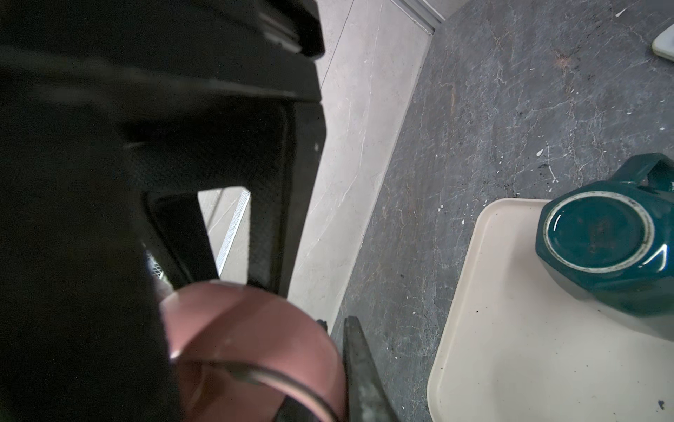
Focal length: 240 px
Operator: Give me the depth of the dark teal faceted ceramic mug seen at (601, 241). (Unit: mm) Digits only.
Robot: 136
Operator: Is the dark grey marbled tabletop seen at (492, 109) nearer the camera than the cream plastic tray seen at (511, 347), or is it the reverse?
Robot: cream plastic tray
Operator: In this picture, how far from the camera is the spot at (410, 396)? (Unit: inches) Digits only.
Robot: 13.1
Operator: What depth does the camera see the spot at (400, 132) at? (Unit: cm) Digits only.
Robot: 61.0
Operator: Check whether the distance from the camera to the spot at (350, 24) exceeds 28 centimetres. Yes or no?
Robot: Yes
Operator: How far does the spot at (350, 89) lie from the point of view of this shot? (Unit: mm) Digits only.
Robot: 605
